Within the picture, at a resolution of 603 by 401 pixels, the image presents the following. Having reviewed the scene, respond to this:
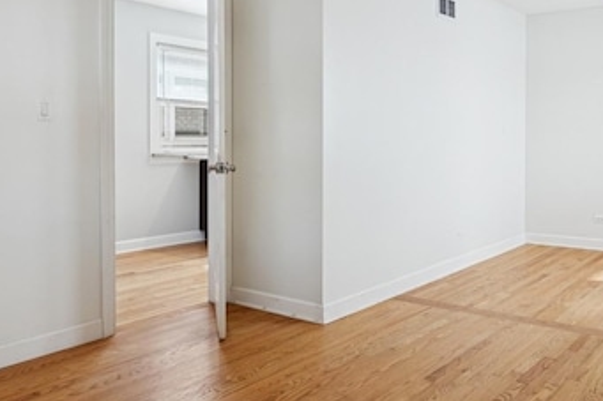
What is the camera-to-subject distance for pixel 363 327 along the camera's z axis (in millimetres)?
3742

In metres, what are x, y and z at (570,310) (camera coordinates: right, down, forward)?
(1.82, 0.74, 4.02)

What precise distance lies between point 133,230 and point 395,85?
3459 mm

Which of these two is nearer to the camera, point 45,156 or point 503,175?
point 45,156

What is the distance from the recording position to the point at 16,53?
3.17m

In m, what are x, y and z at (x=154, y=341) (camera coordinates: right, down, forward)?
(-0.83, 0.80, 3.59)

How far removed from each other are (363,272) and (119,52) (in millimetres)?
3728

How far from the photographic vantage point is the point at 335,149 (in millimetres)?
3889

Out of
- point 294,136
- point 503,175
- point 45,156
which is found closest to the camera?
point 45,156

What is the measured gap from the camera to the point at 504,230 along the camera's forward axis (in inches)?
244

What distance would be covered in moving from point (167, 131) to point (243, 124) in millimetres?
2793

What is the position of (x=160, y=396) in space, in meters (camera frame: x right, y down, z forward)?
(-0.62, 0.87, 2.83)

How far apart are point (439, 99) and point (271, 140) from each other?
1666 millimetres

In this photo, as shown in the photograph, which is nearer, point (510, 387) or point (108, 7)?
point (510, 387)

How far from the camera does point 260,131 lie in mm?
4124

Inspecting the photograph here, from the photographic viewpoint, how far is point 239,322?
3922mm

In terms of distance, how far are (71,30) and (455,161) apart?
3259 millimetres

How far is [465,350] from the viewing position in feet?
10.8

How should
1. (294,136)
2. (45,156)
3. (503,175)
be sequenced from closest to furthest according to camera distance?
(45,156) → (294,136) → (503,175)

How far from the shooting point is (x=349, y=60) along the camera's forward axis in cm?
395

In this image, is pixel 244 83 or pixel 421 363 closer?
pixel 421 363

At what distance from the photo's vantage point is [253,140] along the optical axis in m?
4.17

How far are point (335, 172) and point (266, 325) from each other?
1.05 m
